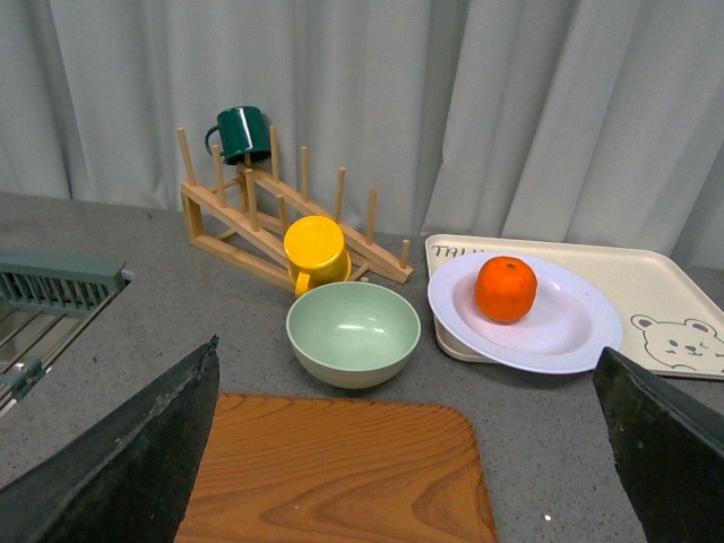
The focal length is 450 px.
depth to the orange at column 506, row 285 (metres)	0.525
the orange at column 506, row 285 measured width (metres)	0.071
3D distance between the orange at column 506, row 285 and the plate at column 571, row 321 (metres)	0.121
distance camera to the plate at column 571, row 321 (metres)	0.573
